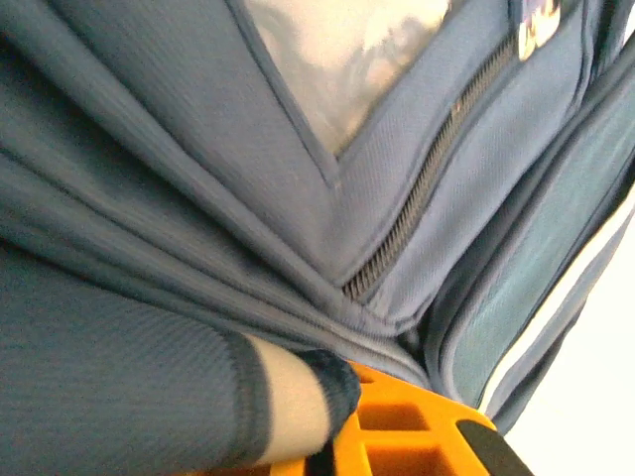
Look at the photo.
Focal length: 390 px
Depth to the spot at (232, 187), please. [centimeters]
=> 8.8cm
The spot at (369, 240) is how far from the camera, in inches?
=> 4.7in
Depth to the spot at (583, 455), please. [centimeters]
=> 66.0cm
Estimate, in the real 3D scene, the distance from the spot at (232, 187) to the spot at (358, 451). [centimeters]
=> 5.9cm
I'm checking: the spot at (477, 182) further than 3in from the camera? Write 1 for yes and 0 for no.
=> 1
